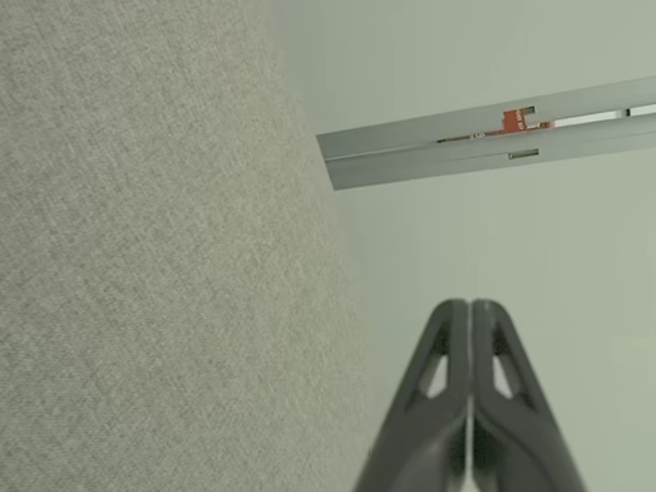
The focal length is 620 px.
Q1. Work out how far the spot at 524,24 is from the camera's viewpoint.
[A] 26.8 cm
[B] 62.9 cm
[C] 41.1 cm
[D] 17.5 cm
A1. [B]

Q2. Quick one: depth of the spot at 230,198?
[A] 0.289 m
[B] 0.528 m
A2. [A]

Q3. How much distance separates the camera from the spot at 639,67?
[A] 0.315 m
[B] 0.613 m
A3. [B]

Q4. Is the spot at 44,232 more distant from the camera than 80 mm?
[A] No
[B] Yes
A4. [B]

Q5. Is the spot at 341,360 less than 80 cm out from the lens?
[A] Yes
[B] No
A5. [A]

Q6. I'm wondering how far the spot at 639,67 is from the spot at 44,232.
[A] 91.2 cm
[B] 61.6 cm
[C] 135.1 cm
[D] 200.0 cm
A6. [B]

